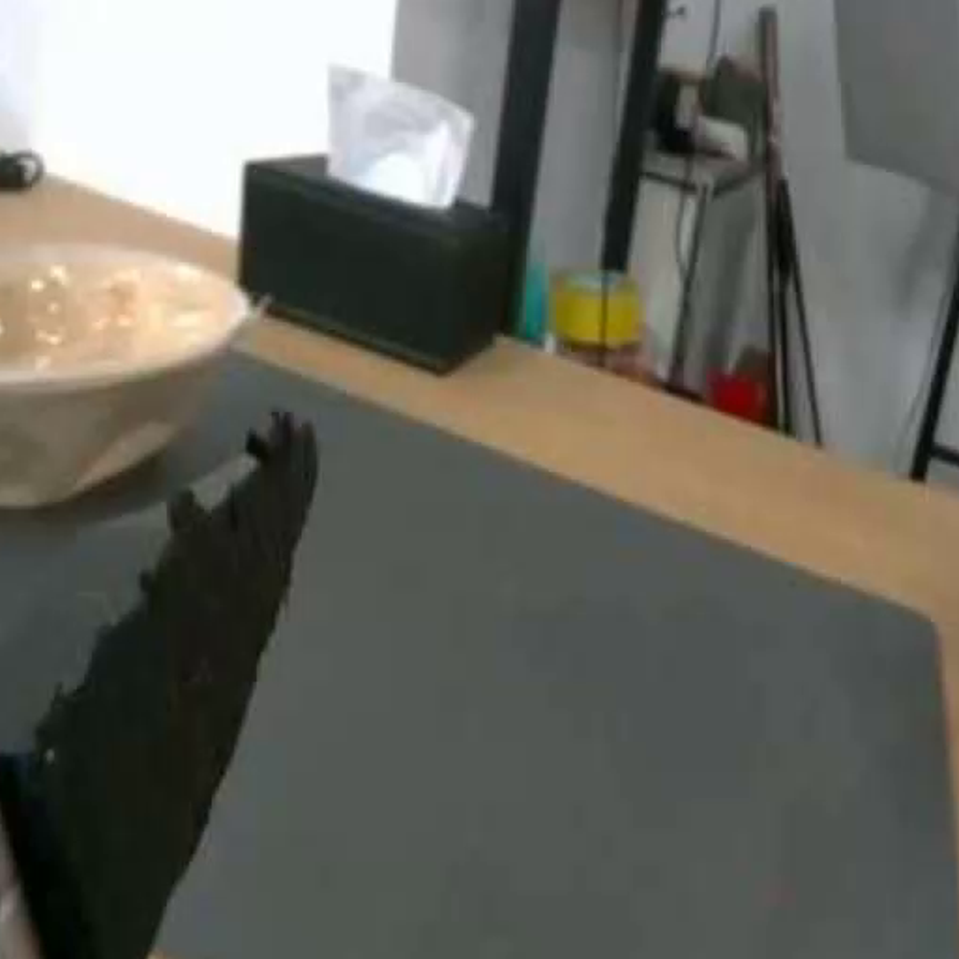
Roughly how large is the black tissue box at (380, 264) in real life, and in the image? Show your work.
Physical size ≈ 24.2 cm
Edges: (243, 220), (508, 305)
Apparent size = √((508 - 243)² + (305 - 220)²) = 278 px
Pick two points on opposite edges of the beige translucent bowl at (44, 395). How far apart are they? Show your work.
Physical size ≈ 13.8 cm
Edges: (28, 248), (56, 501)
Apparent size = √((56 - 28)² + (501 - 248)²) = 255 px
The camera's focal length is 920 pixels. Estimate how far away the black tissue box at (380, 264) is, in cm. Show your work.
Distance = focal length × physical size / apparent size = 920 × 24.2 / 278 = 80.1 cm
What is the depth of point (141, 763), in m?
0.081
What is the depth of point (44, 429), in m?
0.433
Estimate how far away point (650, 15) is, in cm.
149.2
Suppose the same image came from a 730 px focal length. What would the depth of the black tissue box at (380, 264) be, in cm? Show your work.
Distance = focal length × physical size / apparent size = 730 × 24.2 / 278 = 63.5 cm
